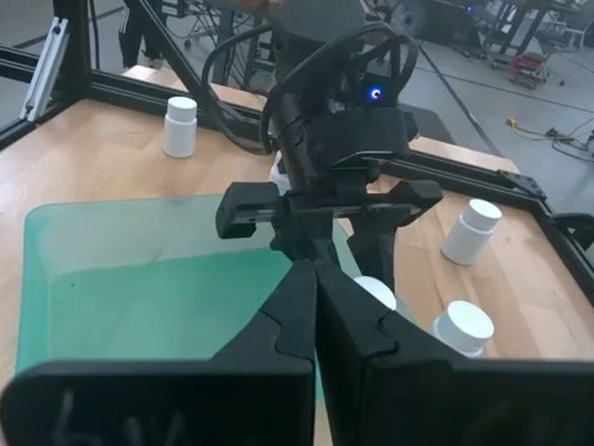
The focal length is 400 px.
How much distance lies between the spot at pixel (110, 428) and the spot at pixel (514, 94), point to point? Use cm. Answer in a sentence. -> The distance is about 545.5 centimetres.
Quick sanity check: the spot at pixel (452, 52) more than 200 centimetres out from the camera? -> yes
Find out if the spot at pixel (514, 94) is farther than 900 centimetres from the camera -> no
